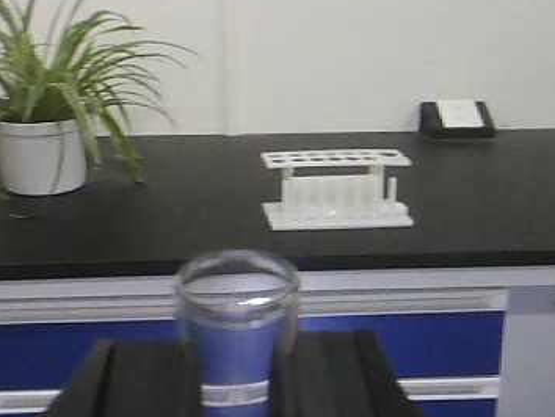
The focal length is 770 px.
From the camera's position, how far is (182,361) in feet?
0.325

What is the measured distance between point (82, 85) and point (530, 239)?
75.1cm

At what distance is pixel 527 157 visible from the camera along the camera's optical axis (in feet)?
5.229

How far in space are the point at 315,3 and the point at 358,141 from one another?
313 mm

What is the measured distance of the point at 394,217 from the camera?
1204 mm

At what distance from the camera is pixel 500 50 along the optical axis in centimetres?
177.3

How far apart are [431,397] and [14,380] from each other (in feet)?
2.021

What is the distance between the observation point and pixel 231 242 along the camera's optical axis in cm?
109.8

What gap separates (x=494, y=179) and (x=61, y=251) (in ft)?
2.628

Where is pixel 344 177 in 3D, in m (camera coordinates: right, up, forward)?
(0.102, 0.047, 1.194)

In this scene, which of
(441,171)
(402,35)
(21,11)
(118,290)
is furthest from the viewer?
(402,35)

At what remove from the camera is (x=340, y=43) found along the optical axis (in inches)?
67.54

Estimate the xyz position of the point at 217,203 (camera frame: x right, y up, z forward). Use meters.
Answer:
(-0.099, 0.009, 1.269)

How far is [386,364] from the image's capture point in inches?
4.00

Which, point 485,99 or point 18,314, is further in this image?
point 485,99

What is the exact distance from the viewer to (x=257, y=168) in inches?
57.91

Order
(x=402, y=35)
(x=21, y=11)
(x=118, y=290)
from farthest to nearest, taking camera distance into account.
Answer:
(x=402, y=35) > (x=21, y=11) > (x=118, y=290)

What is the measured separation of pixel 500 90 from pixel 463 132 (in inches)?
6.46

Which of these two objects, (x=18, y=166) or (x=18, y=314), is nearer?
(x=18, y=314)

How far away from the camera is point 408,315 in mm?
1143

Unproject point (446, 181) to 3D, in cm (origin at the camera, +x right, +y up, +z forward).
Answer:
(30.4, 4.9, 142.4)

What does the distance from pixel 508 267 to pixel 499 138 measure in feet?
2.236

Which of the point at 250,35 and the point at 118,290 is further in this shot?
the point at 250,35
